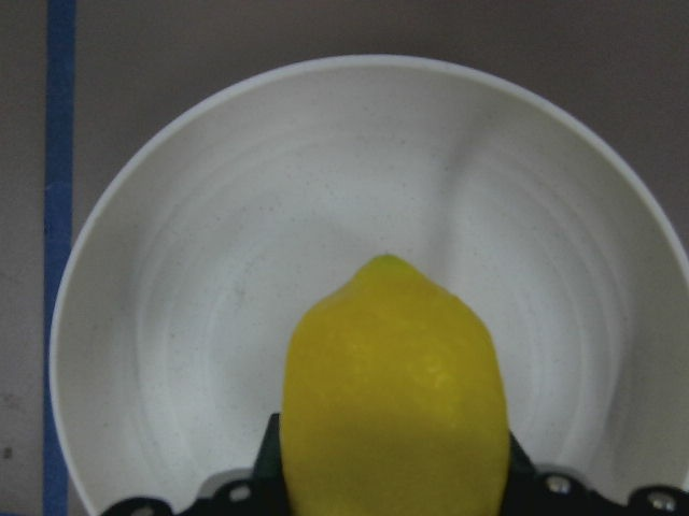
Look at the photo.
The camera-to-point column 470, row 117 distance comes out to 149 mm.
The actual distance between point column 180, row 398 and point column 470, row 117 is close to 135 mm.
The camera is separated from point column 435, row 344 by 121 mm.
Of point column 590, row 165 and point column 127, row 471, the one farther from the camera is point column 127, row 471.
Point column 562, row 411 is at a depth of 169 mm.
